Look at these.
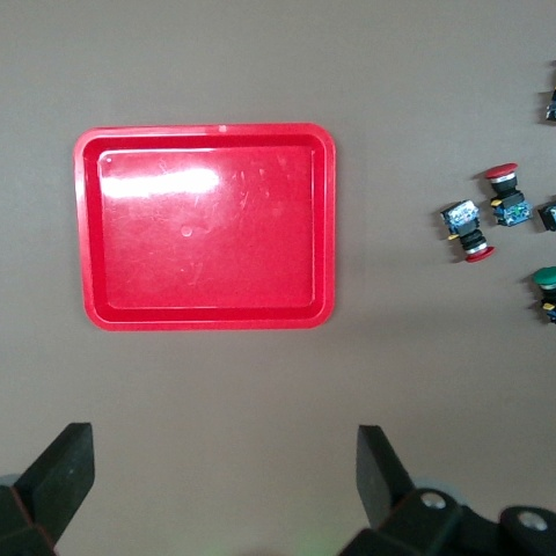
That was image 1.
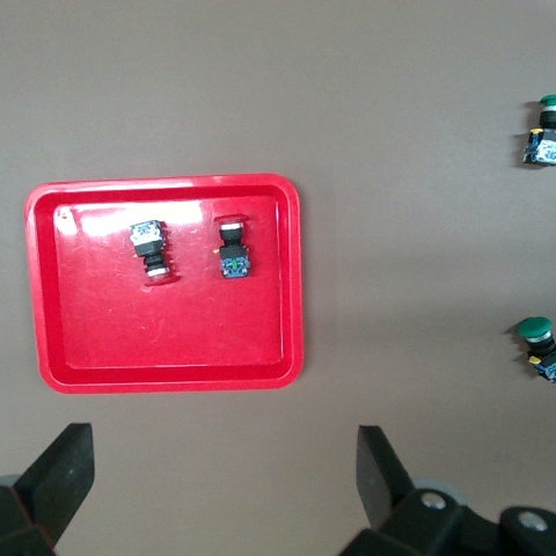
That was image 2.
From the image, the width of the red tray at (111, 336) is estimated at 336mm.
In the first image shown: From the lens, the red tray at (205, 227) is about 608mm away.
